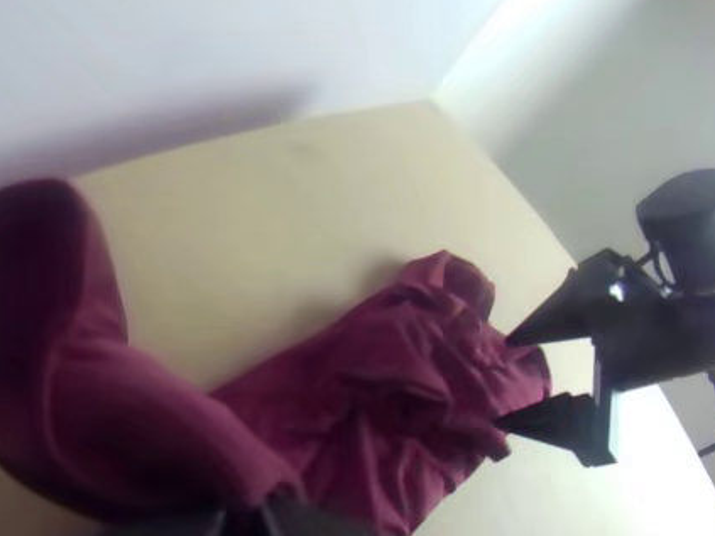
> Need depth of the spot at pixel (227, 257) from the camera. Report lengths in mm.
Around 461 mm.
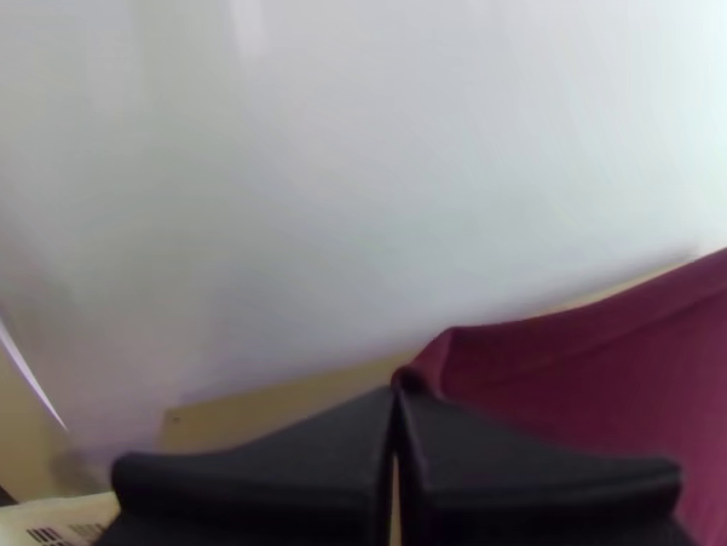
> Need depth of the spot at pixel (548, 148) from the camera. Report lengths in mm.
Around 580 mm.
